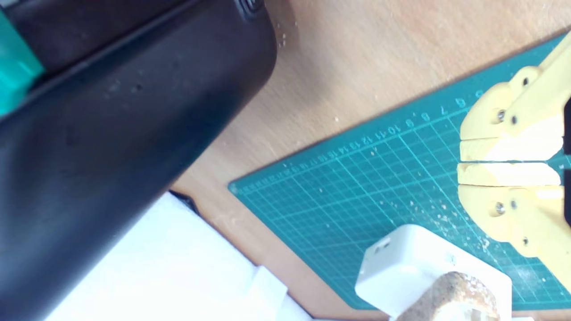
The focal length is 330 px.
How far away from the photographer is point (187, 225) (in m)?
0.56

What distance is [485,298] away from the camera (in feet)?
0.93

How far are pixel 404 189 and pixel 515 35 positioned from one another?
0.17 m

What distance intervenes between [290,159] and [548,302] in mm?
329

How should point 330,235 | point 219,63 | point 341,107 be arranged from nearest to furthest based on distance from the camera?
point 219,63, point 341,107, point 330,235

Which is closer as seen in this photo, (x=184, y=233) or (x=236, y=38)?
(x=236, y=38)

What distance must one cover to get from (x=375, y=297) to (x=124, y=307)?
34.2 centimetres

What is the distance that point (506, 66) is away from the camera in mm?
226

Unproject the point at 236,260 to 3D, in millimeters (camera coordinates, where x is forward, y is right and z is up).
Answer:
(602, -73, -167)

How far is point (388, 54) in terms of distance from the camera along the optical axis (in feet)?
0.85

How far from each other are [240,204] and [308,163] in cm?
17.3

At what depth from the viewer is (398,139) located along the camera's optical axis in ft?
1.00

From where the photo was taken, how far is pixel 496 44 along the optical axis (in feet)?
0.73

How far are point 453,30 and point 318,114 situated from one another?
134 millimetres

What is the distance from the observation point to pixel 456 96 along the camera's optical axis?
25.5 cm

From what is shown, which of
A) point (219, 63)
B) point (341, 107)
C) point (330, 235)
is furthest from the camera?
point (330, 235)

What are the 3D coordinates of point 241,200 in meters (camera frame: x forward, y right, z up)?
(0.498, -0.053, -0.048)

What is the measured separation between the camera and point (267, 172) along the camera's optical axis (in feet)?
1.39

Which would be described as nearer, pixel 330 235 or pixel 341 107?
pixel 341 107

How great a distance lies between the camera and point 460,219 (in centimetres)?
33.7

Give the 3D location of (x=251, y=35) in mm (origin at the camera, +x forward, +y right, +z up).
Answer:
(221, -16, 89)

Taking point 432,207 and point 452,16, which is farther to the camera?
point 432,207
